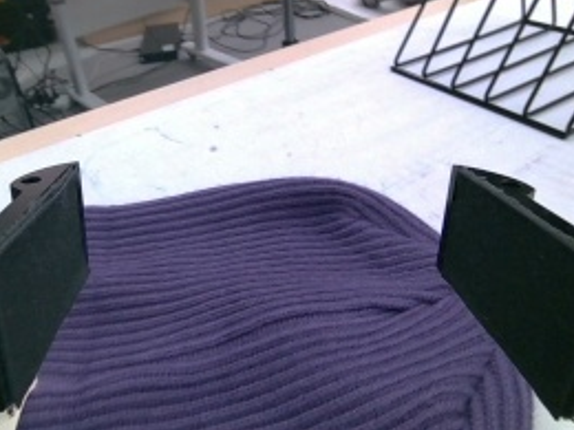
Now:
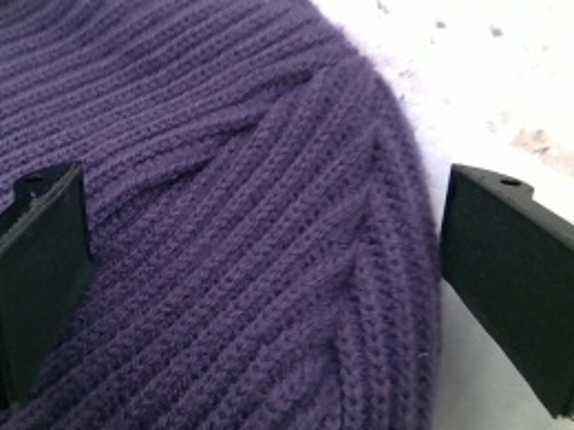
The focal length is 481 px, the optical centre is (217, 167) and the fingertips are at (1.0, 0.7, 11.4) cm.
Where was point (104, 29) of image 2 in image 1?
[358, 242]
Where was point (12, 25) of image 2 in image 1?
[306, 227]
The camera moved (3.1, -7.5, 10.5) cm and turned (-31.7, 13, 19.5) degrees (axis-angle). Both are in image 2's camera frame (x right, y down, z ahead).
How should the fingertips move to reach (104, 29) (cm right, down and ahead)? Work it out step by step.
Match in image 1: (358, 242)
Lens distortion: small
With the camera's turn undone = (358, 242) rotated by (31.7, -13, -19.5) degrees = (222, -66)
Disparity in x = 222 − 104 = 118 px
Pixels from centre = 222 − 217 = 5 px
Depth = (focal length × move right − pixels from centre × move ahead) / disparity = (481 × 3.1 − 5 × 10.5) / 118 = (1491.1 − 52.5) / 118 = 1438.6 / 118 = 12.2 cm
Right of the camera = (x − centre x) × depth / focal length = (104 − 217) × 12.2 / 481 = -2.9 cm
Down from the camera = (y − centre y) × depth / focal length = (29 − 167) × 12.2 / 481 = -3.5 cm
From the fingertips = (right, down, depth) − fingertips = (-2.9, -3.5, 12.2) − (1.0, 0.7, 11.4) = (-3.9, -4.2, 0.8) cm
Between the fingers? no
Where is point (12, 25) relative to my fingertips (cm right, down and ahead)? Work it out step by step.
Match in image 1: (306, 227)
Lens distortion: small
With the camera's turn undone = (306, 227) rotated by (31.7, -13, -19.5) degrees = (166, -65)
Disparity in x = 166 − 12 = 154 px
Pixels from centre = 166 − 217 = -51 px
Depth = (focal length × move right − pixels from centre × move ahead) / disparity = (481 × 3.1 − (-51) × 10.5) / 154 = (1491.1 − (-535.5)) / 154 = 2026.6 / 154 = 13.2 cm
Right of the camera = (x − centre x) × depth / focal length = (12 − 217) × 13.2 / 481 = -5.6 cm
Down from the camera = (y − centre y) × depth / focal length = (25 − 167) × 13.2 / 481 = -3.9 cm
From the fingertips = (right, down, depth) − fingertips = (-5.6, -3.9, 13.2) − (1.0, 0.7, 11.4) = (-6.6, -4.6, 1.8) cm
Between the fingers? no
